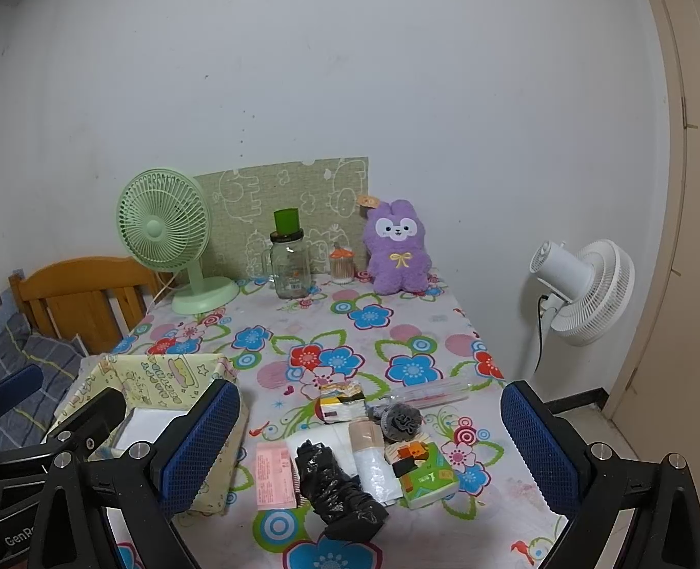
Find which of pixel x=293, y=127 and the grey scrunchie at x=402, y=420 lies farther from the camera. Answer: pixel x=293, y=127
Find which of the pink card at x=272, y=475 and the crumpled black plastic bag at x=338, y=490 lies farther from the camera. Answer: the pink card
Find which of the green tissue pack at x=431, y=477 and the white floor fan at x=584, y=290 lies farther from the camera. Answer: the white floor fan
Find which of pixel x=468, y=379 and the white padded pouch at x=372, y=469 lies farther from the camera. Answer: pixel x=468, y=379
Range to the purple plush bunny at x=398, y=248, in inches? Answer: 25.9 in
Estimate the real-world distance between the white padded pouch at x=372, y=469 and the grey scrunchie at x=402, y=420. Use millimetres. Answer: 57 mm
